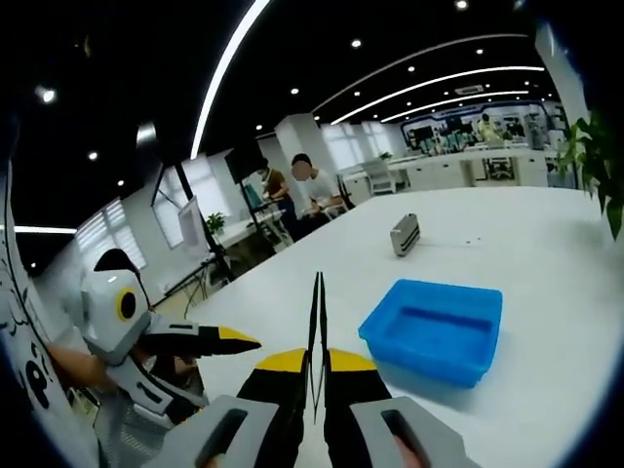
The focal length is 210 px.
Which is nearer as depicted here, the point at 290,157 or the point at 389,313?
the point at 389,313

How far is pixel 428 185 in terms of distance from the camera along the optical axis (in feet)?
7.491

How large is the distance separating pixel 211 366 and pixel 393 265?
1.471 feet

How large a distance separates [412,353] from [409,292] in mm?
122

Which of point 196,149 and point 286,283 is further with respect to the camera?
point 196,149

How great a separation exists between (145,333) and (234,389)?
0.193m

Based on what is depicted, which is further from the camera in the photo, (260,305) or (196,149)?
(196,149)

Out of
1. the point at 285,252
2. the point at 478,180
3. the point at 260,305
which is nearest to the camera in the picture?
the point at 260,305

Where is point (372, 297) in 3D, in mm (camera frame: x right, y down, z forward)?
(112, 90, 371)

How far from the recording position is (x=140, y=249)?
3.248 m

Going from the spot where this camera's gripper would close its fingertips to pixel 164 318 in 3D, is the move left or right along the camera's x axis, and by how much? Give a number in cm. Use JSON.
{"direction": "left", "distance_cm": 16.4}

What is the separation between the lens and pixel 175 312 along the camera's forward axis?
2.797m

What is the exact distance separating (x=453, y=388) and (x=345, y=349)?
0.171 meters

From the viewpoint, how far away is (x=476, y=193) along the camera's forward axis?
0.637 meters

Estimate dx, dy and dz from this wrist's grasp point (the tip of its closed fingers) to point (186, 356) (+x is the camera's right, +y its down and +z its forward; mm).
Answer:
(-139, 51, 42)

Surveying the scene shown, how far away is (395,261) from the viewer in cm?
45.5

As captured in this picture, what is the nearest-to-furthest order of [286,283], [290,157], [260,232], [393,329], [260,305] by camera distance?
1. [393,329]
2. [260,305]
3. [286,283]
4. [260,232]
5. [290,157]

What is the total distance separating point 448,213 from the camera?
1.914ft

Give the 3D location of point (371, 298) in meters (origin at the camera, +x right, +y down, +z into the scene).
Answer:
(0.110, 0.091, 0.370)

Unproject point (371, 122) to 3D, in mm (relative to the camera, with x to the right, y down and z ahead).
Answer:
(1848, -4067, 5443)

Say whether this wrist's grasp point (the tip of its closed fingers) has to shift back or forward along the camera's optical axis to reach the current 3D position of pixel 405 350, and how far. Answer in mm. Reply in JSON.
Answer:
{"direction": "forward", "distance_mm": 63}

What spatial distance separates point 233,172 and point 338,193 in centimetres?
115.8

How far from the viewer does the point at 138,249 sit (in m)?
3.209

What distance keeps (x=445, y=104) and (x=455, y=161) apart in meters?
4.034

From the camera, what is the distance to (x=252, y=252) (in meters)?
2.631

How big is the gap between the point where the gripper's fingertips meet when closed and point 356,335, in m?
0.198

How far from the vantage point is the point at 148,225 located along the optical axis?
333.8 centimetres
